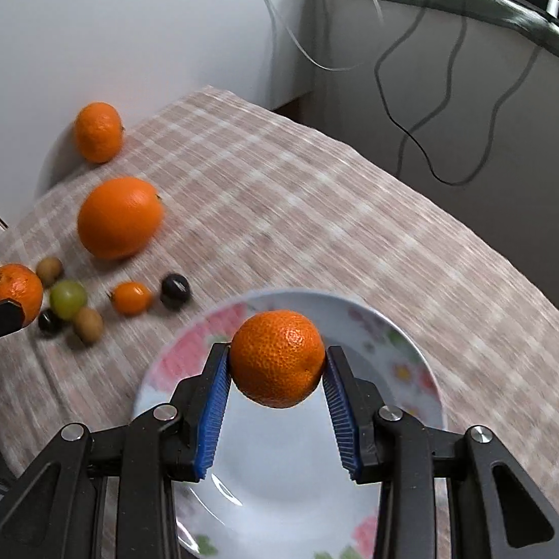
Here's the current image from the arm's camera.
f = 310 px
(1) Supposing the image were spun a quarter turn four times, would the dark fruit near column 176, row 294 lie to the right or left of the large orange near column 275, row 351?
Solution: left
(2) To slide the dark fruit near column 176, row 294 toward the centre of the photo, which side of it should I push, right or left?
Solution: left
